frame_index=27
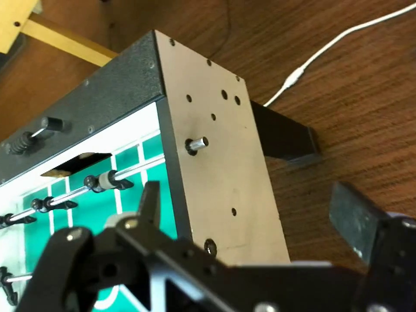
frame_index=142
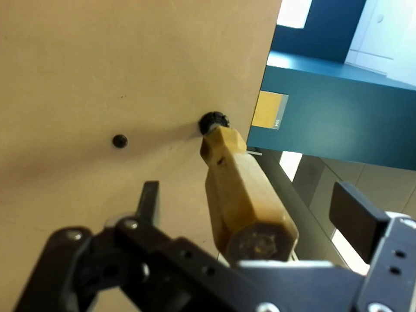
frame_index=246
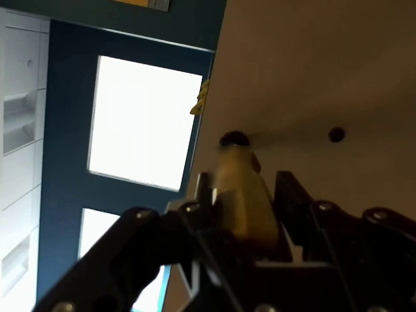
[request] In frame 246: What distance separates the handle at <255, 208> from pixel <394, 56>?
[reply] 20.1 cm.
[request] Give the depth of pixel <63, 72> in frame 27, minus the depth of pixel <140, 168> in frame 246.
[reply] -134.8 cm.
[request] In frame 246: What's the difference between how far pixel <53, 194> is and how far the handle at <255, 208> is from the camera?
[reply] 342.5 cm.
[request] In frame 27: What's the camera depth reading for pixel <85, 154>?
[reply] 64.1 cm.
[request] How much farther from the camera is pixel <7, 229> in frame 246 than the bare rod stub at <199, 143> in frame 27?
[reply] 265.2 cm.
